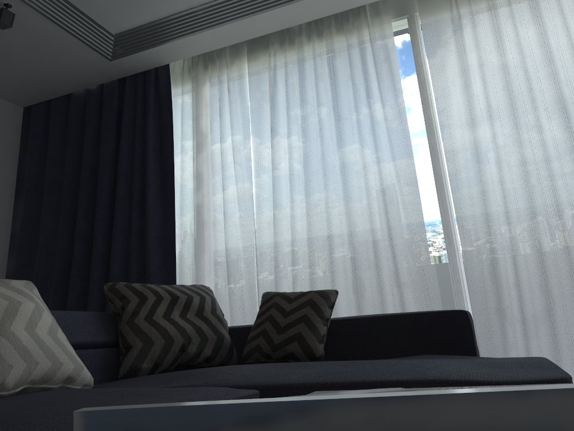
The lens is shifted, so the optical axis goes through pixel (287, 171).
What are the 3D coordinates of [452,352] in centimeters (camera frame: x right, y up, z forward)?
(70, -77, 211)

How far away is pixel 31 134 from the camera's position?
430 cm

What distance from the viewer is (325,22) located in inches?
141

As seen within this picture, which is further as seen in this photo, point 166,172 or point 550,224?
point 166,172

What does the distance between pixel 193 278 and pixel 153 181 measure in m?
0.79

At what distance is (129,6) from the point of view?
3.24 meters

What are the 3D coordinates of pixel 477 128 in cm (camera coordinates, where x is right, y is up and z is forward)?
(111, 25, 288)

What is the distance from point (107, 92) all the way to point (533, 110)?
3187 millimetres

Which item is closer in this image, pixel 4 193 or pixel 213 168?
pixel 213 168

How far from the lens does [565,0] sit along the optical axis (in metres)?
2.96

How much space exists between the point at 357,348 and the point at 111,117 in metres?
2.77

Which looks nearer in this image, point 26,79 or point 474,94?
point 474,94

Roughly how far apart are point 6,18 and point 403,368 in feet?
10.1

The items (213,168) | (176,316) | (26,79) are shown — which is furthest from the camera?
(26,79)

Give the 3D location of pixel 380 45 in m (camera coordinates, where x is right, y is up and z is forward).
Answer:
(0.64, 0.86, 3.39)

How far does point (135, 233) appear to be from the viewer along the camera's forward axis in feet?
11.9

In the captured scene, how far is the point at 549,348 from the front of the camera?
248 centimetres

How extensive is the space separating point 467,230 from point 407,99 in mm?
985

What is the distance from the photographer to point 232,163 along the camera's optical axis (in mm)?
3597

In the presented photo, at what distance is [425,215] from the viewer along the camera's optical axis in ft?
10.0

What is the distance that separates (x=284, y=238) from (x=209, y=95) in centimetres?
129

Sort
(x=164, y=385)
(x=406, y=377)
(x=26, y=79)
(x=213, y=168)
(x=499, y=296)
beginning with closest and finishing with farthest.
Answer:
1. (x=406, y=377)
2. (x=164, y=385)
3. (x=499, y=296)
4. (x=213, y=168)
5. (x=26, y=79)

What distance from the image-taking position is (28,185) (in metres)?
4.15
